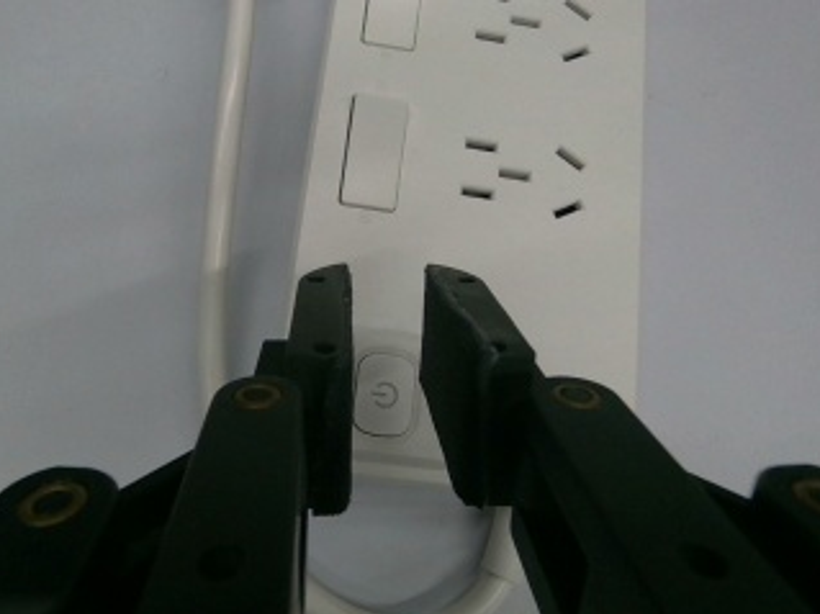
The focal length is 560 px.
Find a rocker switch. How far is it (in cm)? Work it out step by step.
Location: (376, 152)
Endpoints: (345, 148), (401, 156)
Size in pixels = sqrt((401 - 345)**2 + (156 - 148)**2) = 57 px
Real size ~ 1.4 cm
Depth = focal length * real size / size in pixels = 560 * 1.4 / 57 = 13.8 cm
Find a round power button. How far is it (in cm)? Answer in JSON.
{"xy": [384, 394], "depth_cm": 12.3}
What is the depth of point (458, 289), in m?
0.097
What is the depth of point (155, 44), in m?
0.162
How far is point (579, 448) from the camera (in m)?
0.066
